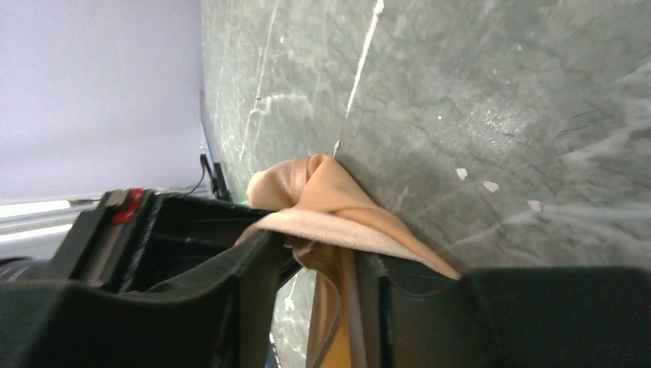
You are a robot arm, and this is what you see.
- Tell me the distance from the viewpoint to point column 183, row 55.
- Estimated at 62.0 centimeters.
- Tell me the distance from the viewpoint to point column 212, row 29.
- Estimated at 48.1 centimeters.
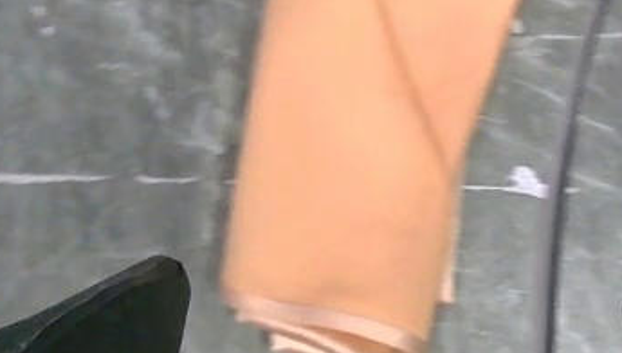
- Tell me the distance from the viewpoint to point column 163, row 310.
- Estimated at 14.1 centimeters.
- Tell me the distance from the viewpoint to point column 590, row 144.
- Estimated at 38.6 centimeters.
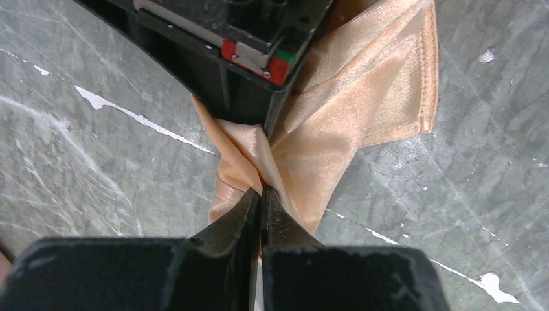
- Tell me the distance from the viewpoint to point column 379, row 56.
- Estimated at 11.8 centimeters.
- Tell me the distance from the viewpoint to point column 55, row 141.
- Estimated at 20.3 centimeters.
